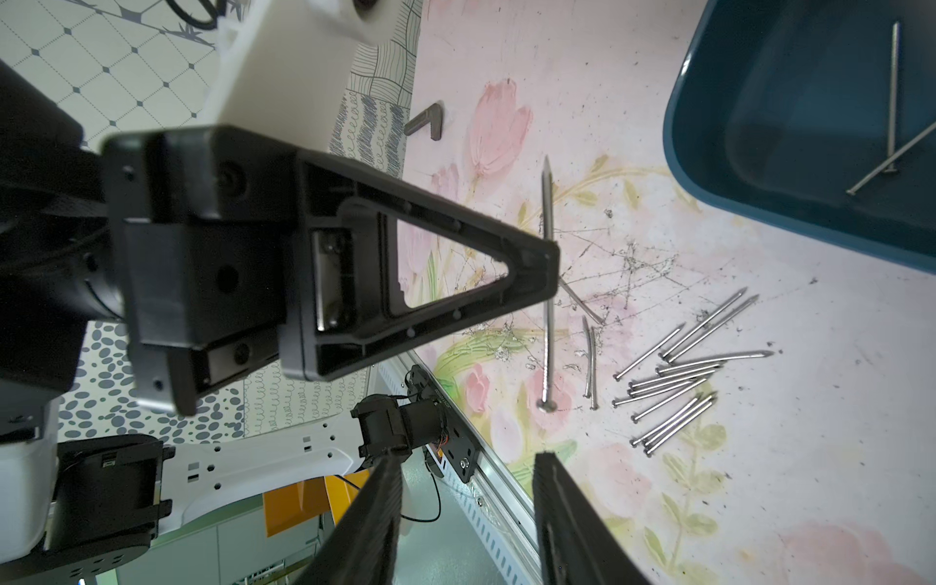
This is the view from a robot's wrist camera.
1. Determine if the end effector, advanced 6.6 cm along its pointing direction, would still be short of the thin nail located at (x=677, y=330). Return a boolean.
True
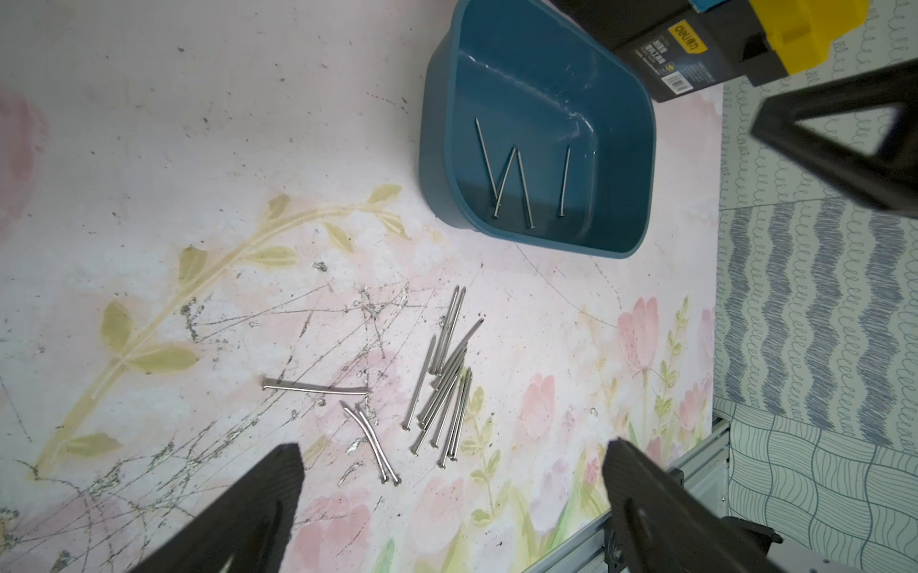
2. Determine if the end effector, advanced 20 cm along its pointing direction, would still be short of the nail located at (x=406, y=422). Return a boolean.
False
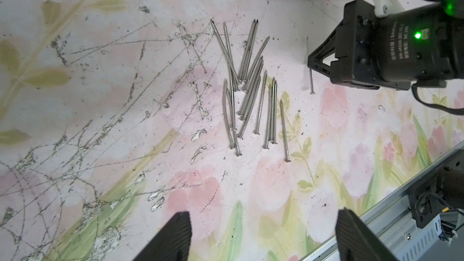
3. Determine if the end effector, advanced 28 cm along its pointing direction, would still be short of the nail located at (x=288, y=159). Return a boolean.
False
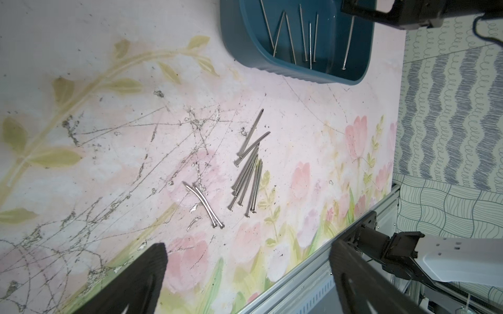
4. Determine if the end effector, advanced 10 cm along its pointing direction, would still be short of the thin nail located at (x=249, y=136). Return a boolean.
True
